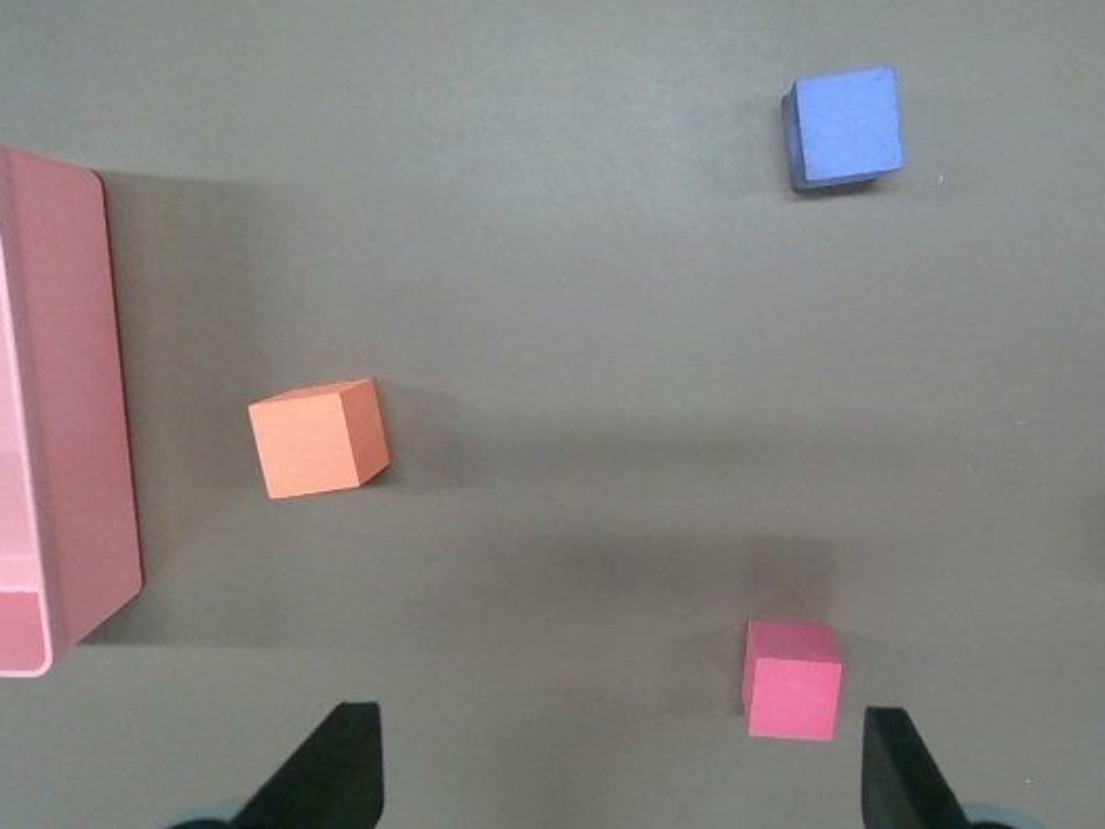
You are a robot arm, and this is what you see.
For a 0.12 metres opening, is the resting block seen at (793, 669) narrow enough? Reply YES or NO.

YES

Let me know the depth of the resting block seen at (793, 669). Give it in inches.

21.6 inches

